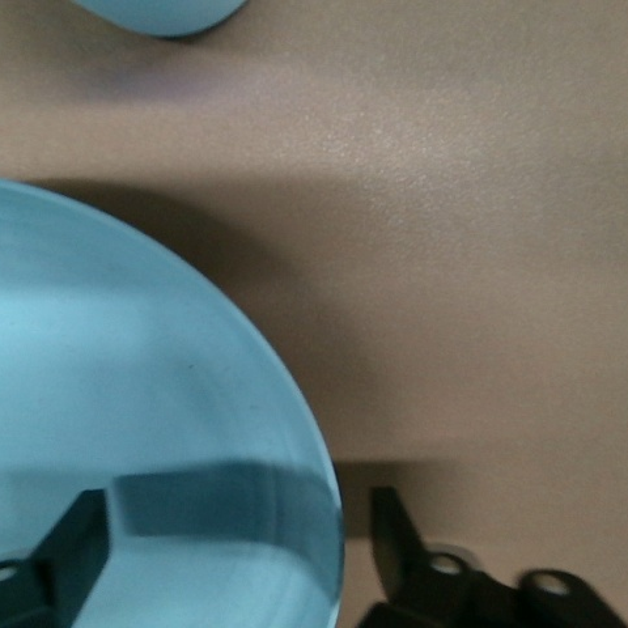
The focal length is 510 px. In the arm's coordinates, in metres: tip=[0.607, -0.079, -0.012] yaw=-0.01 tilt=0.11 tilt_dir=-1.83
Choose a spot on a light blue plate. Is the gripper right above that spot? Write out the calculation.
Light blue plate: at (42, 359)
Spot straight below the gripper: (240, 500)
Gap right in the picture ≈ -0.056 m
Gap up in the picture ≈ 0.050 m
Picture right, in the arm's axes = (cos(yaw), sin(yaw)) = (cos(-0.01), sin(-0.01)) = (1.000, -0.010)
Picture up, in the arm's axes = (-sin(yaw), cos(yaw)) = (0.010, 1.000)
Move = gap right × picture right + gap up × picture up = -0.056 × (1.000, -0.010) + 0.050 × (0.010, 1.000) = (-0.056, 0.051) m
New position = tip + move = (0.607, -0.079) + (-0.056, 0.051) = (0.551, -0.028) m
Distance to move = √((-0.056)² + 0.051²) = 0.076 m
Lined up (within 0.02 m)? 0.076 ≥ 0.02, so no
